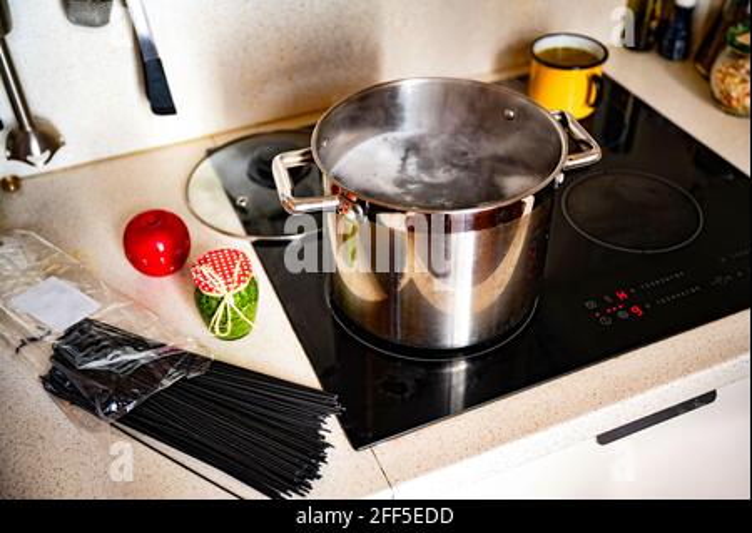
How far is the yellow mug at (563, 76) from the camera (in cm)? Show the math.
Opposite edges: (577, 33), (577, 120)
True size ≈ 12.1 cm
Size in pixels = 120 - 33 = 87 px
Focal length ≈ 760 px
Distance from the camera = focal length × true size / size in pixels = 760 × 12.1 / 87 = 105.7 cm
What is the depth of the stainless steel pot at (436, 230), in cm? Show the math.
Opposite edges: (272, 161), (597, 161)
True size ≈ 32.2 cm
Size in pixels = 597 - 272 = 325 px
Distance from the camera = focal length × true size / size in pixels = 760 × 32.2 / 325 = 75.3 cm
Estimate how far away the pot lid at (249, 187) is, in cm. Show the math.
Opposite edges: (186, 186), (320, 186)
True size ≈ 17.3 cm
Size in pixels = 320 - 186 = 134 px
Distance from the camera = focal length × true size / size in pixels = 760 × 17.3 / 134 = 98.1 cm
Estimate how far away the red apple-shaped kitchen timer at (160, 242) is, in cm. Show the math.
Opposite edges: (121, 241), (191, 241)
True size ≈ 7.6 cm
Size in pixels = 191 - 121 = 70 px
Distance from the camera = focal length × true size / size in pixels = 760 × 7.6 / 70 = 82.5 cm
